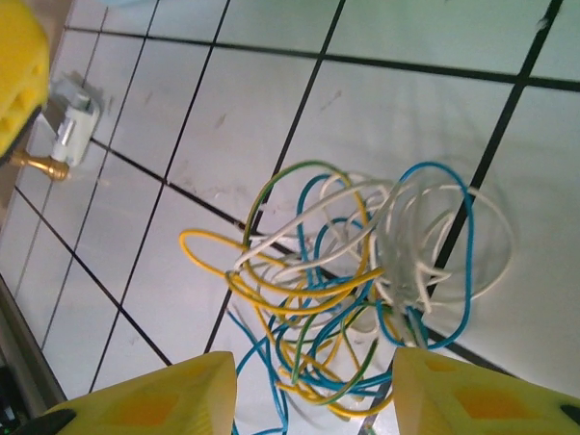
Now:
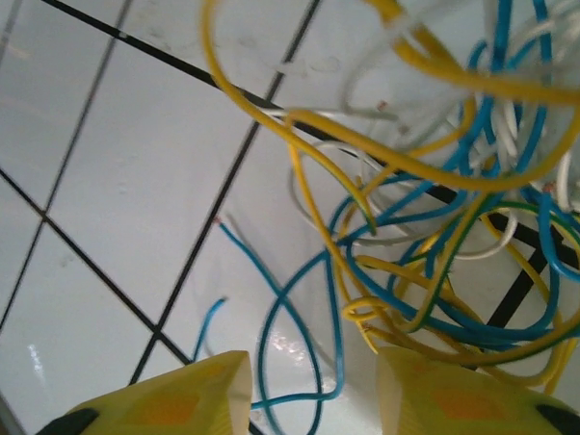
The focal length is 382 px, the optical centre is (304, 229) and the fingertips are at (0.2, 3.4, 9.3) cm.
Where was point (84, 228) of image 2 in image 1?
[145, 316]
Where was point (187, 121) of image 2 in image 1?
[207, 242]
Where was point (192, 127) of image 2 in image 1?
[210, 246]
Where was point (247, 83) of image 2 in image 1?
[241, 216]
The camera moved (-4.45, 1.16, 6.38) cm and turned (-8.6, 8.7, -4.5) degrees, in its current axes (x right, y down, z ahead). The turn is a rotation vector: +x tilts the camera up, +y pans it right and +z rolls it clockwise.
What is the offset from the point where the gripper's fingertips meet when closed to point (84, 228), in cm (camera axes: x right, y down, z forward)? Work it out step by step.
Same point in image 1: (145, 316)
Lens distortion: small
With the camera's turn undone = (145, 316) rotated by (8.6, -8.7, 4.5) degrees = (71, 246)
Parallax in y = 246 - 228 = 18 px
Pixels from centre = 246 - 229 = 17 px
Depth = (focal length * move down - pixels from centre * move ahead) / parallax = (382 * 1.16 - 17 * 6.38) / 18 = (443.12 - 108.46) / 18 = 334.66 / 18 = 18.6 cm
Right of the camera = (x - centre x) * depth / focal length = (84 - 304) * 18.6 / 382 = -10.7 cm
Down from the camera = (y - centre y) * depth / focal length = (228 - 229) * 18.6 / 382 = 0.0 cm
Offset = (right, down, depth) - fingertips = (-10.7, 0.0, 18.6) - (0.2, 3.4, 9.3) = (-10.9, -3.4, 9.3) cm
Between the fingers? no
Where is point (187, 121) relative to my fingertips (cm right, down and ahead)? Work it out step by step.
Same point in image 1: (207, 242)
Lens distortion: small
With the camera's turn undone = (207, 242) rotated by (8.6, -8.7, 4.5) degrees = (143, 173)
Parallax in y = 173 - 121 = 52 px
Pixels from centre = 173 - 229 = -56 px
Depth = (focal length * move down - pixels from centre * move ahead) / parallax = (382 * 1.16 - (-56) * 6.38) / 52 = (443.12 - (-357.28)) / 52 = 800.4 / 52 = 15.4 cm
Right of the camera = (x - centre x) * depth / focal length = (187 - 304) * 15.4 / 382 = -4.7 cm
Down from the camera = (y - centre y) * depth / focal length = (121 - 229) * 15.4 / 382 = -4.4 cm
Offset = (right, down, depth) - fingertips = (-4.7, -4.4, 15.4) - (0.2, 3.4, 9.3) = (-4.9, -7.8, 6.1) cm
Between the fingers? no
